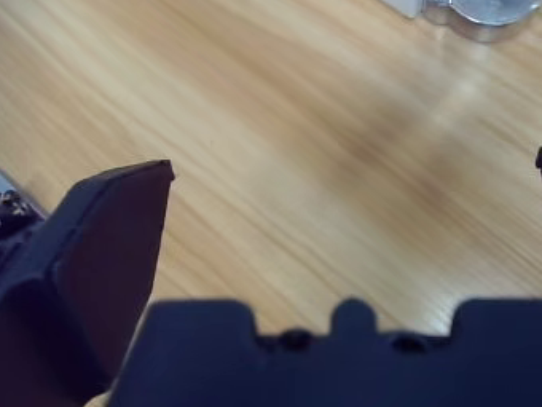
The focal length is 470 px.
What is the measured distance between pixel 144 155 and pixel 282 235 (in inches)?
4.69

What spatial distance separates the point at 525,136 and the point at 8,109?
1.251 ft

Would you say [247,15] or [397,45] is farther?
[247,15]

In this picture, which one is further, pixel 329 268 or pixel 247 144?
pixel 247 144

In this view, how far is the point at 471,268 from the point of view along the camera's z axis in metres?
0.287

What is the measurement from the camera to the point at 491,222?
286mm

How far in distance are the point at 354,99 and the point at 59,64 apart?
230 mm

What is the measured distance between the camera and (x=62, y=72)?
1.276 feet

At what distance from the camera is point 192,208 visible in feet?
1.133

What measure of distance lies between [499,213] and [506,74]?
0.308 feet

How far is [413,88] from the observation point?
0.311 meters

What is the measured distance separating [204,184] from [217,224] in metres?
0.030

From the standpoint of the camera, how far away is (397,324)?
0.295 m

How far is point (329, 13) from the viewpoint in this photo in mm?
334

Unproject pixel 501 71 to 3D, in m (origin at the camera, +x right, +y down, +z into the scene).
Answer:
(0.153, -0.089, 0.295)

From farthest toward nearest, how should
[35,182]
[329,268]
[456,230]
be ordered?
[35,182], [329,268], [456,230]

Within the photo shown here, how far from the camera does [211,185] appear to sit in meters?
0.344

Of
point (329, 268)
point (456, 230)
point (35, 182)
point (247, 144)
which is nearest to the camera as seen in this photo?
point (456, 230)

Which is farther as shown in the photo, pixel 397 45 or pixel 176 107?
pixel 176 107

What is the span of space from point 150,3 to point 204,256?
0.197 m

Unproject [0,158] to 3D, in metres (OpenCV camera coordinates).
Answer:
(-0.201, -0.034, 0.394)

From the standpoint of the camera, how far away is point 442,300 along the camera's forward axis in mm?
290

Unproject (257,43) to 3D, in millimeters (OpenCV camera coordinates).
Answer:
(-10, -116, 347)
